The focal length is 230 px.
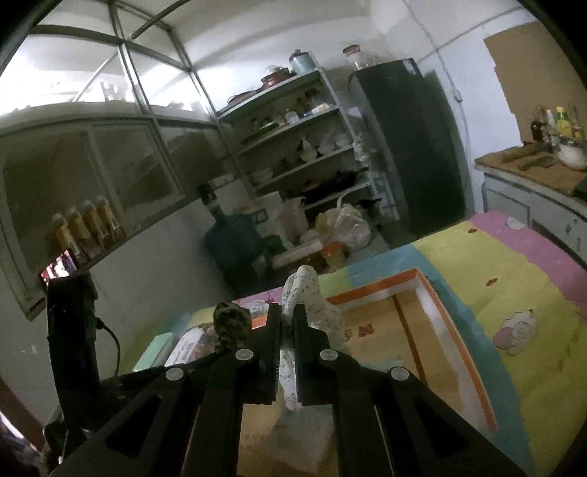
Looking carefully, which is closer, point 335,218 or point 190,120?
point 335,218

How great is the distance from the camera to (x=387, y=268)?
0.34 metres

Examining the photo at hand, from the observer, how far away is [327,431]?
14.0cm

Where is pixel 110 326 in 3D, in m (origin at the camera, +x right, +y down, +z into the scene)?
(-0.513, 0.218, 0.472)

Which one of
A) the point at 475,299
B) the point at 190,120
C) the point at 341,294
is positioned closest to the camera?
the point at 475,299

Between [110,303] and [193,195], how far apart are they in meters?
0.85

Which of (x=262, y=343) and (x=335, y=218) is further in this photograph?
(x=335, y=218)

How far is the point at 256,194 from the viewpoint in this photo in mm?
1928

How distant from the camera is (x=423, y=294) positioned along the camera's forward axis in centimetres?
24.4

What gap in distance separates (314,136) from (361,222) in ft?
4.06

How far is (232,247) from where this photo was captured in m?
1.03

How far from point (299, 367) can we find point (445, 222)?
213.0 cm

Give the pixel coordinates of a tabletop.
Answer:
(495, 278)

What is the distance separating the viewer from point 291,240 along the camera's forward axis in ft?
4.83

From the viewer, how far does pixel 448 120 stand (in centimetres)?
127.9

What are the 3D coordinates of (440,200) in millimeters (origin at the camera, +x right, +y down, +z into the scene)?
(1280, -423, 1573)

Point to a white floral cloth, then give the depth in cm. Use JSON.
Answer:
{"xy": [308, 297], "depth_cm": 12.6}

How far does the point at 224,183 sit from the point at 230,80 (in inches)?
49.67

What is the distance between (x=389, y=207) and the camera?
1954 mm
